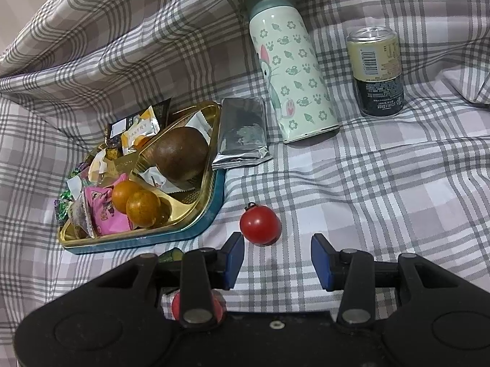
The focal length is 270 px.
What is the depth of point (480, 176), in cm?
19.6
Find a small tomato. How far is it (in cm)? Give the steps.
Pixel: (260, 224)
Edge pixels: (241, 215), (280, 235)
Span in pixels = sqrt((280 - 241)^2 + (235 - 215)^2) = 44 px
True span ≈ 3.8 cm
Depth = focal length * true span / span in pixels = 270 * 3.8 / 44 = 23.3 cm
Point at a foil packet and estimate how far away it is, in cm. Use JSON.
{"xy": [241, 134], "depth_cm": 30.4}
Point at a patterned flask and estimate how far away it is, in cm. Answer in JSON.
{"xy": [290, 73], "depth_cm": 26.2}
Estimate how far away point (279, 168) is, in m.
0.28
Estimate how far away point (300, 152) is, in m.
0.28
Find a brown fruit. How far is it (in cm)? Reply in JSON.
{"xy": [180, 159], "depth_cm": 26.6}
